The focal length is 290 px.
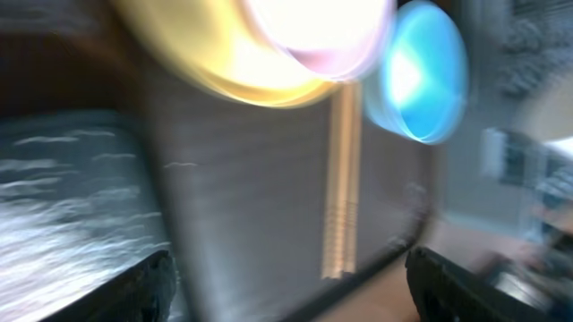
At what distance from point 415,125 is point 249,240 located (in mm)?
197

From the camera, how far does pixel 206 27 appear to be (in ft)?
0.63

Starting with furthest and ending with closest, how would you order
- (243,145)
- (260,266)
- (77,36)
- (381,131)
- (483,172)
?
(483,172)
(381,131)
(260,266)
(243,145)
(77,36)

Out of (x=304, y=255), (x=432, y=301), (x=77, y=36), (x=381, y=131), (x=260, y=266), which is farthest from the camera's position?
(x=381, y=131)

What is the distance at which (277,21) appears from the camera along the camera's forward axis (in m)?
0.22

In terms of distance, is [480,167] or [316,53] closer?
[316,53]

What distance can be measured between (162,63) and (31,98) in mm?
70

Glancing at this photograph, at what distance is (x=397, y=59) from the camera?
11.63 inches

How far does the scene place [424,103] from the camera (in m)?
0.31

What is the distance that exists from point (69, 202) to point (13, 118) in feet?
0.17

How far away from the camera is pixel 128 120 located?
0.576ft

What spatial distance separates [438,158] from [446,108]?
0.10 meters

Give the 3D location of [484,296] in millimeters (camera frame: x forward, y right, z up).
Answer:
(62, 42, -29)

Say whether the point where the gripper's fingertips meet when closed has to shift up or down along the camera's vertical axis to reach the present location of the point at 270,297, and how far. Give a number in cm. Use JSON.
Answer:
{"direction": "down", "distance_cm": 8.4}

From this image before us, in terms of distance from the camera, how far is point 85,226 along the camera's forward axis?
0.17 metres

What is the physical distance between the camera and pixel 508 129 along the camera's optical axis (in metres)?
0.32

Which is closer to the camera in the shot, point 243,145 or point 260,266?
point 243,145

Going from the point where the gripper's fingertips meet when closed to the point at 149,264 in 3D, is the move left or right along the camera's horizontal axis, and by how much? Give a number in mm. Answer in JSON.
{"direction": "left", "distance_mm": 38}

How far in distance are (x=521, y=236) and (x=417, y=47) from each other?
0.24 m

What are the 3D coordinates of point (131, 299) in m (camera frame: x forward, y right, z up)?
(0.070, -0.038, -0.033)

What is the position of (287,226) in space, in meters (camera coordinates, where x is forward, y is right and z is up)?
(0.253, -0.001, -0.057)

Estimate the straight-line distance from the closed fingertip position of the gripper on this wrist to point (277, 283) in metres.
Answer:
0.17

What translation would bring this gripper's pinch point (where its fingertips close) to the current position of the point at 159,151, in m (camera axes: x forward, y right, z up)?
(0.093, -0.082, 0.040)

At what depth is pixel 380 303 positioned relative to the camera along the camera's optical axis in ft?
1.12

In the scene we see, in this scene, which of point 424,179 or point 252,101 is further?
point 424,179

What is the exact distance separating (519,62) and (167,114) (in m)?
0.34

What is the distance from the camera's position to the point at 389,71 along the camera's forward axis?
23.3cm
